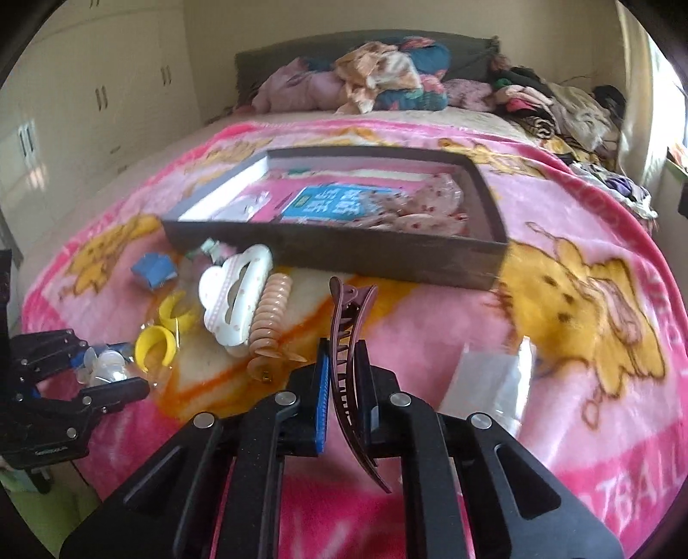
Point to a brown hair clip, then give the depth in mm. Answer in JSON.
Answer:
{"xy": [351, 344], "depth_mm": 110}

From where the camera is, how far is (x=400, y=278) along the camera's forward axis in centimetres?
18.0

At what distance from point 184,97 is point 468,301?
315.2 cm

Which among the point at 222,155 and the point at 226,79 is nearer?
the point at 222,155

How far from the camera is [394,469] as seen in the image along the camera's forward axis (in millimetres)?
101

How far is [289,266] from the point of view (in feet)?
0.66

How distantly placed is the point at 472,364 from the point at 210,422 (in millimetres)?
126

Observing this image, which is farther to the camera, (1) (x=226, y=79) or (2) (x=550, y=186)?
(1) (x=226, y=79)

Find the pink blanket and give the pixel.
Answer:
(581, 301)

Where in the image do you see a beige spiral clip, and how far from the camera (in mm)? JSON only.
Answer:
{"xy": [269, 318], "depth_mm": 155}

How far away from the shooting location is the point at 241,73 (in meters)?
1.67

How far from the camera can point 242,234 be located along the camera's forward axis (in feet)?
0.62

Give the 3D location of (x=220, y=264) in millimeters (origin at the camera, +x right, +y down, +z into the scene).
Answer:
(-84, -12, 170)

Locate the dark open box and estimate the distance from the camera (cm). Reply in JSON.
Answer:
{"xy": [344, 254], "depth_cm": 17.8}

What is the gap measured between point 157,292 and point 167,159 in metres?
0.91

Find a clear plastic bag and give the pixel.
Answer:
(486, 383)

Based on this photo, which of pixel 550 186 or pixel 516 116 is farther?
pixel 516 116

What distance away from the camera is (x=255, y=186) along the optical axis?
341 mm

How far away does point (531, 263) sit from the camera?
184 millimetres

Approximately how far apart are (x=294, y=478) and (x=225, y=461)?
0.198ft

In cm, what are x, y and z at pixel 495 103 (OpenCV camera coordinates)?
(95.0, -110.5, 115.1)

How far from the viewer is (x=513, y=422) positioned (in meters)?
0.09
